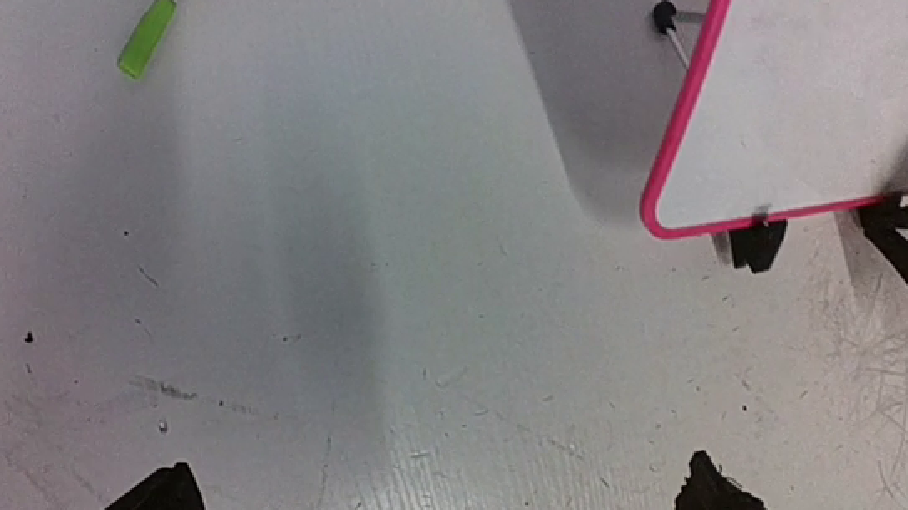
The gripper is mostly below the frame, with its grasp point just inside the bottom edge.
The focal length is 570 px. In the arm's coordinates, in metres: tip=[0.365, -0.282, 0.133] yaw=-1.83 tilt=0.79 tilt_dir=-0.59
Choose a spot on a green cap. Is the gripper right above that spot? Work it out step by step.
Green cap: pixel (147, 34)
Spot straight below the gripper: (340, 437)
Error right in the image ≈ -0.099 m
Error up in the image ≈ 0.167 m
Image right, in the arm's axes = (cos(yaw), sin(yaw)) = (cos(-1.83), sin(-1.83)) = (-0.256, -0.967)
Image up, in the arm's axes = (-sin(yaw), cos(yaw)) = (0.967, -0.256)
Move = error right · image right + error up · image up = -0.099 · (-0.256, -0.967) + 0.167 · (0.967, -0.256) = (0.187, 0.053) m
Goal = tip + move = (0.365, -0.282) + (0.187, 0.053) = (0.552, -0.229) m
Length of the move = √(0.187² + 0.053²) = 0.194 m
Lined up (within 0.02 m)? 0.194 ≥ 0.02, so no
